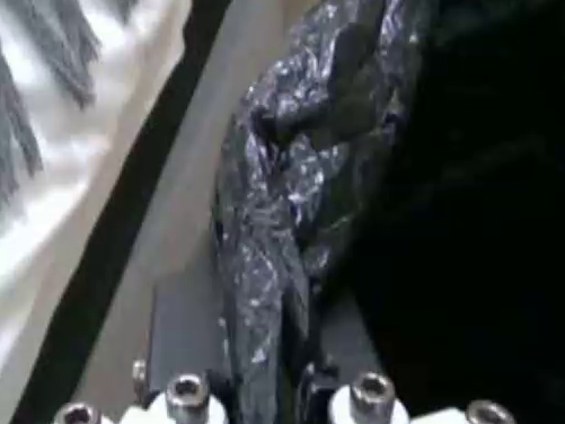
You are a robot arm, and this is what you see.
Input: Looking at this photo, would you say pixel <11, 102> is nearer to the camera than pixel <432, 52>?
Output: nope
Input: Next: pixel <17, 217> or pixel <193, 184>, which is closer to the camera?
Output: pixel <17, 217>
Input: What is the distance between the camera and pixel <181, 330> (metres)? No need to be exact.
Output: about 0.11 m
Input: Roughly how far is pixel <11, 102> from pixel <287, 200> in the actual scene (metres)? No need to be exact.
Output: about 0.28 m
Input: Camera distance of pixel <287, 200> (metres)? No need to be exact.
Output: about 0.11 m
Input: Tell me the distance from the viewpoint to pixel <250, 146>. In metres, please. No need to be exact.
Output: about 0.12 m
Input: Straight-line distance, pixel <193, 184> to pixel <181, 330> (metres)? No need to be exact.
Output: about 0.55 m
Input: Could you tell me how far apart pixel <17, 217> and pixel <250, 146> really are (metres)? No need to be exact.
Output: about 0.25 m
